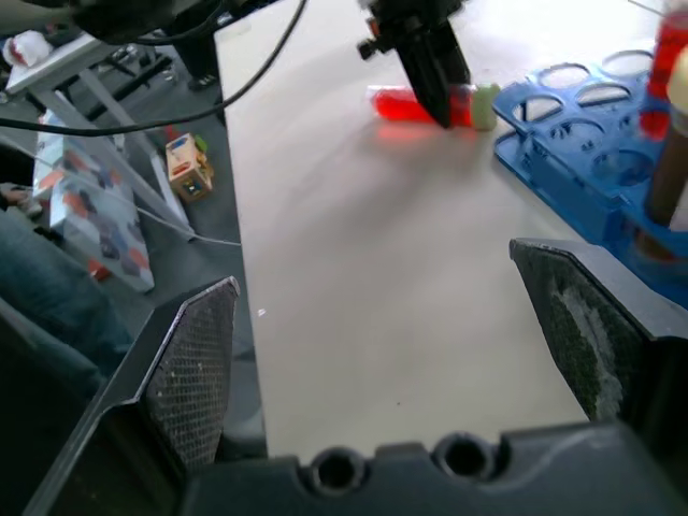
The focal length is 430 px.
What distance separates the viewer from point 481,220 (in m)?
0.289

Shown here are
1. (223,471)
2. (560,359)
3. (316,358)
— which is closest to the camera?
(223,471)

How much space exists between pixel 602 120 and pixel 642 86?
0.034 meters

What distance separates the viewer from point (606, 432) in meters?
0.046

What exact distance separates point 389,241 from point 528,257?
20.6cm

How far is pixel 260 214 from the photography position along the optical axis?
1.166ft

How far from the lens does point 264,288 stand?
302 mm

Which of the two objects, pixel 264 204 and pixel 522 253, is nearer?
pixel 522 253

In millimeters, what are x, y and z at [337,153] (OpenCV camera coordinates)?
(-2, -93, 377)

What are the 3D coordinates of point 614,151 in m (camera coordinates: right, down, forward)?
(0.148, -0.057, 0.224)

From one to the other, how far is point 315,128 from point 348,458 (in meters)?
0.390

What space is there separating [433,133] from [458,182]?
0.204 ft

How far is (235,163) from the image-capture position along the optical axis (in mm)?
409

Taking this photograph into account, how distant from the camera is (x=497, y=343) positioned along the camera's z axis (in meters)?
0.233

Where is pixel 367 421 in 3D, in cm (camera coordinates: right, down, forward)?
(1.5, 8.7, 22.2)

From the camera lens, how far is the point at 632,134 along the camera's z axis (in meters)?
0.226

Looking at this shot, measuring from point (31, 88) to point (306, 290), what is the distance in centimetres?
114.8

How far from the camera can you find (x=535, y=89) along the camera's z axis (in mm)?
270

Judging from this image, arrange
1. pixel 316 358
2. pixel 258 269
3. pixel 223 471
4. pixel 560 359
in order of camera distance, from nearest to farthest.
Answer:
pixel 223 471 → pixel 560 359 → pixel 316 358 → pixel 258 269

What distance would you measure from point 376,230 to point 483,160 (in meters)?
0.100

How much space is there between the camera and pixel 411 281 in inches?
10.75

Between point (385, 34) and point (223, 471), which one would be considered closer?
point (223, 471)
